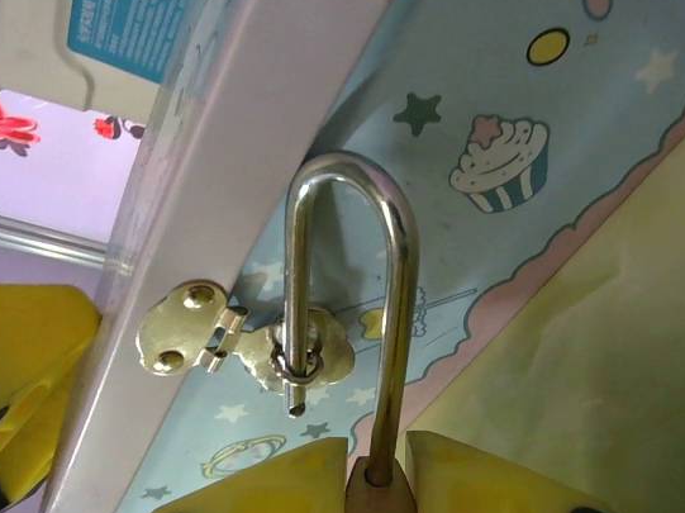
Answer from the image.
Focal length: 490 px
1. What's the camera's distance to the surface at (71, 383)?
5.8 inches.
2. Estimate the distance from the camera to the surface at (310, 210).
3.1 inches.
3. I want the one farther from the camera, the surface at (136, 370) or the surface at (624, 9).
The surface at (136, 370).
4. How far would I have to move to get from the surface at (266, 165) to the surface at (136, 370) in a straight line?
2.1 inches.
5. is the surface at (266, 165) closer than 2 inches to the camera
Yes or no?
No.
